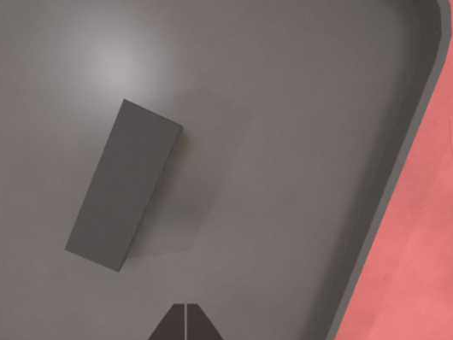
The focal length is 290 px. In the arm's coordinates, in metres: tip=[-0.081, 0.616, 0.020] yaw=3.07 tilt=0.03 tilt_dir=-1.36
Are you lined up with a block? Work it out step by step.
Block: at (123, 185)
Spot straight below the gripper: (186, 250)
Gap right in the picture ≈ -0.033 m
Gap up in the picture ≈ 0.045 m
Picture right, in the arm's axes = (cos(yaw), sin(yaw)) = (cos(3.07), sin(3.07)) = (-0.997, 0.072)
Picture up, in the arm's axes = (-sin(yaw), cos(yaw)) = (-0.072, -0.997)
Move = gap right × picture right + gap up × picture up = -0.033 × (-0.997, 0.072) + 0.045 × (-0.072, -0.997) = (0.030, -0.047) m
Target = tip + move = (-0.081, 0.616) + (0.030, -0.047) = (-0.051, 0.569) m
Length of the move = √(0.030² + (-0.047)²) = 0.056 m
Lined up (within 0.02 m)? 0.056 ≥ 0.02, so no
